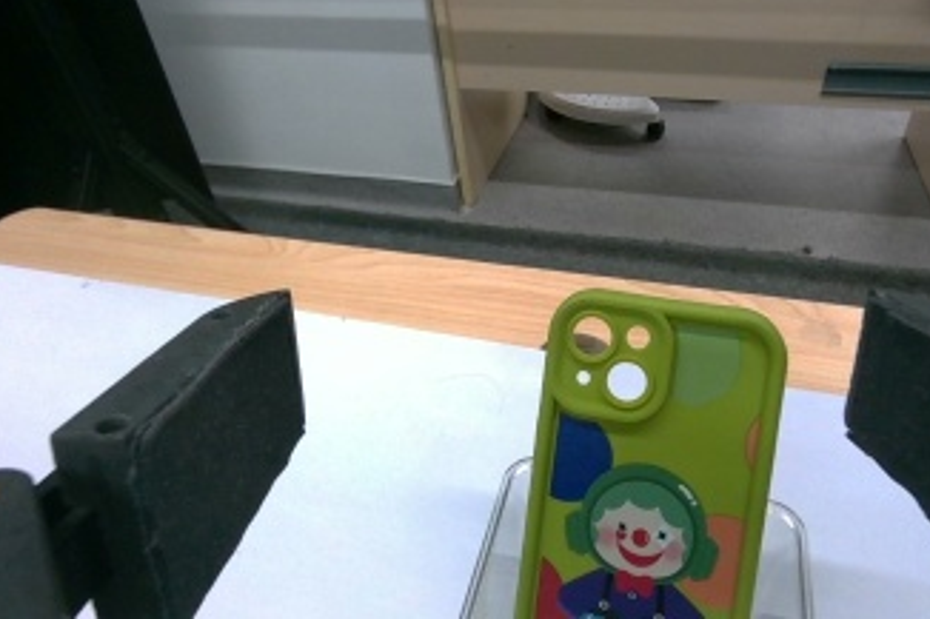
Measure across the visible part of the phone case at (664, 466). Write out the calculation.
Actual span ≈ 7.5 cm
Edges: (534, 450), (769, 479)
Span in pixels = sqrt((769 - 534)^2 + (479 - 450)^2) = 237 px
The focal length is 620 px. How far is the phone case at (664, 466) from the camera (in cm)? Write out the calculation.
Depth = focal length * actual span / span in pixels = 620 * 7.5 / 237 = 19.6 cm
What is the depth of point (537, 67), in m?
1.369
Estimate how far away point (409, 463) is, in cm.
31.4
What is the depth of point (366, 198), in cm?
169.4
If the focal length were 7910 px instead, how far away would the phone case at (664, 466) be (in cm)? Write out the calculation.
Depth = focal length * actual span / span in pixels = 7910 * 7.5 / 237 = 250.3 cm
